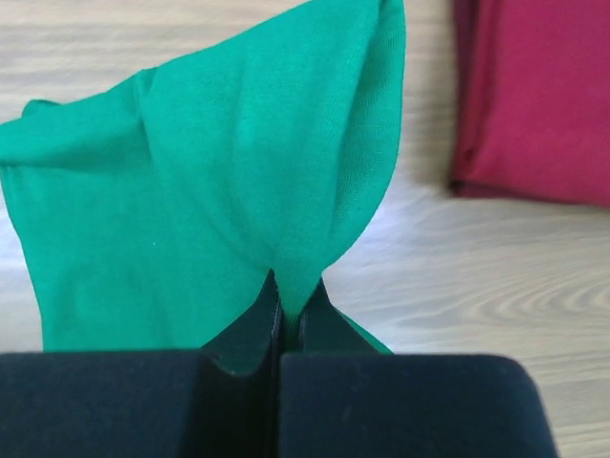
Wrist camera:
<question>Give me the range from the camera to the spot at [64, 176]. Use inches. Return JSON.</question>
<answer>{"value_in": 9.2}</answer>
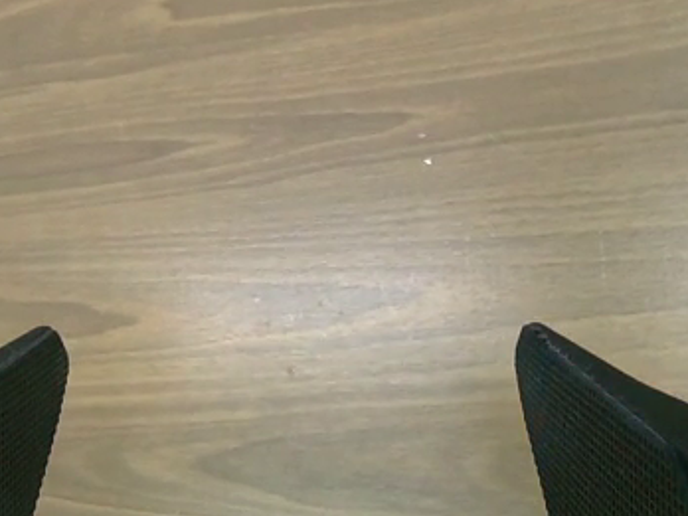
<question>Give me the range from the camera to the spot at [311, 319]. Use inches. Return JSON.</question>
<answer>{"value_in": 12.8}</answer>
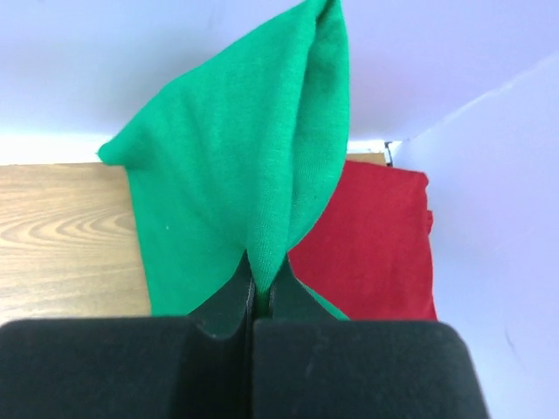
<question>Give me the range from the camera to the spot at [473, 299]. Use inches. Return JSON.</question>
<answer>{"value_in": 14.3}</answer>
